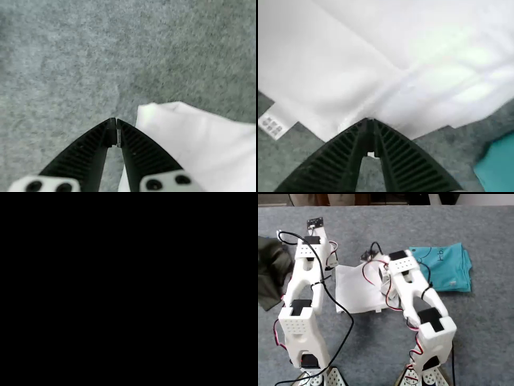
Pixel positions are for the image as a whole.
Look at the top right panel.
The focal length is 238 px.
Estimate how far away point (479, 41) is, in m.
0.120
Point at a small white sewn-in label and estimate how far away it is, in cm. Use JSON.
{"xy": [271, 124], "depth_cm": 15.5}
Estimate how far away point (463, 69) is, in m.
0.127
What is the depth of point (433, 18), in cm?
11.6
